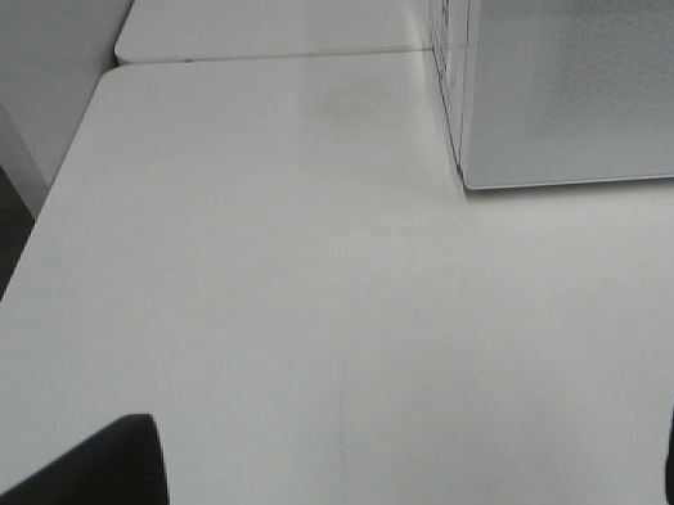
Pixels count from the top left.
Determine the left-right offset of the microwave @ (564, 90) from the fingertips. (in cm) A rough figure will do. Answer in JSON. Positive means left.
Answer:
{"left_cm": -12}
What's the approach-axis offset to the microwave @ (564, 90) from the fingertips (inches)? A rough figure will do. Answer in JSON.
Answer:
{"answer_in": 15}
